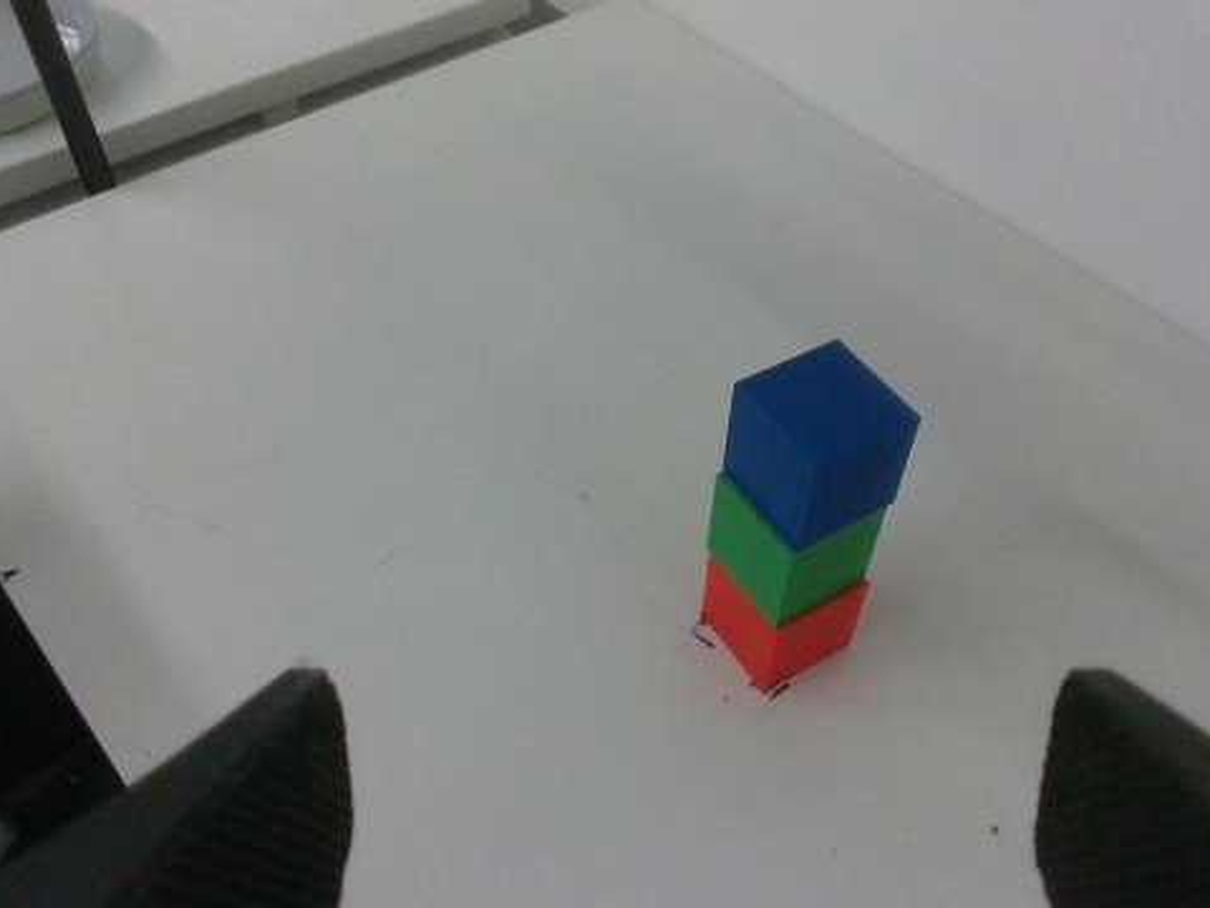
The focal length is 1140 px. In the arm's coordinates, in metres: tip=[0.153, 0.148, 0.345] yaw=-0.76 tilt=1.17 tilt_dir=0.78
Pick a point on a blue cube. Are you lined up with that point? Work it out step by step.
Blue cube: pixel (823, 435)
Spot straight below the gripper: below the picture
Offset right in the picture ≈ 0.070 m
Offset up in the picture ≈ 0.232 m
Picture right, in the arm's axes = (cos(yaw), sin(yaw)) = (cos(-0.76), sin(-0.76)) = (0.725, -0.689)
Picture up, in the arm's axes = (-sin(yaw), cos(yaw)) = (0.689, 0.725)
Move = offset right * picture right + offset up * picture up = 0.070 * (0.725, -0.689) + 0.232 * (0.689, 0.725) = (0.211, 0.120) m
Target = tip + move = (0.153, 0.148) + (0.211, 0.120) = (0.364, 0.268) m
Length of the move = sqrt(0.211^2 + 0.120^2) = 0.243 m
Lined up (within 0.02 m)? 0.243 >= 0.02, so no
